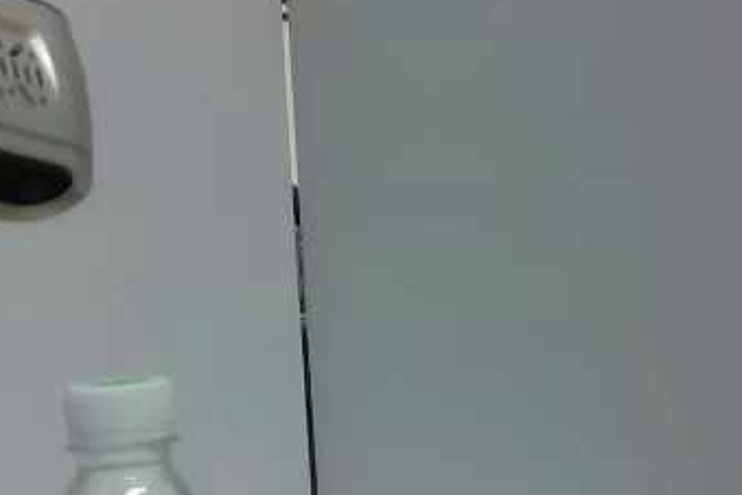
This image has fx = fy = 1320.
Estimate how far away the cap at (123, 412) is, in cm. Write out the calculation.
Physical size ~ 3.1 cm
Endpoints: (67, 418), (174, 408)
Size in the image = sqrt((174 - 67)**2 + (418 - 408)**2) = 107 px
Distance = focal length * physical size / size in the image = 1320 * 3.1 / 107 = 38.2 cm
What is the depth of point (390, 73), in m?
0.803
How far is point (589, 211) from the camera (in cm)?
67.4
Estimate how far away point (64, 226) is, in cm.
82.3
